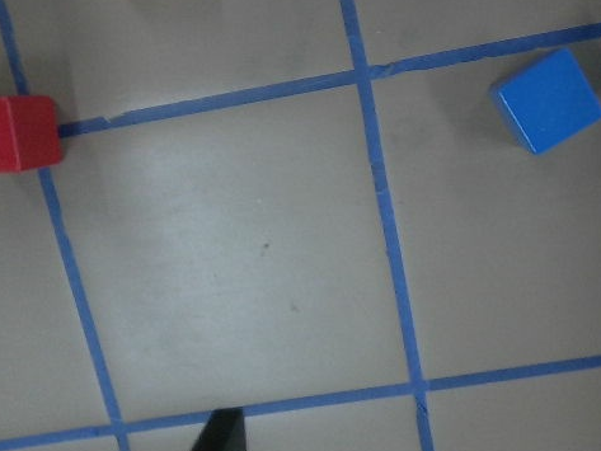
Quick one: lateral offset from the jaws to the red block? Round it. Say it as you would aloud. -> twenty-five centimetres to the left
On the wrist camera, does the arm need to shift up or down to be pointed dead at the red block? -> up
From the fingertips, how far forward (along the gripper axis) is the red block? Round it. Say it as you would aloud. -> twenty-three centimetres
